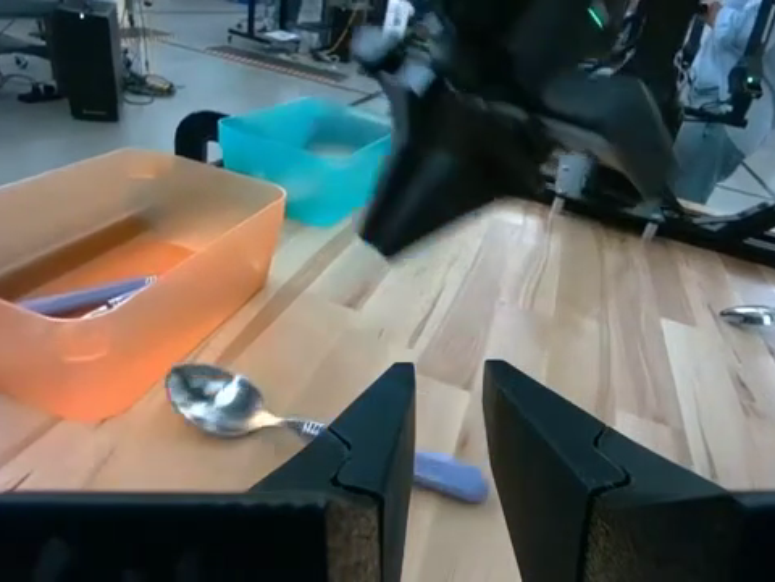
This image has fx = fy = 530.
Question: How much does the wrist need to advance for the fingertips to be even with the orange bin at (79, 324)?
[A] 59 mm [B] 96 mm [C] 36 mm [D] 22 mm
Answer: B

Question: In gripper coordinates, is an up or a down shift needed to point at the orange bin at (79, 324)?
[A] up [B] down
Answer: B

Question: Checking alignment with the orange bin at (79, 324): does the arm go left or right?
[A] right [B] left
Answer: B

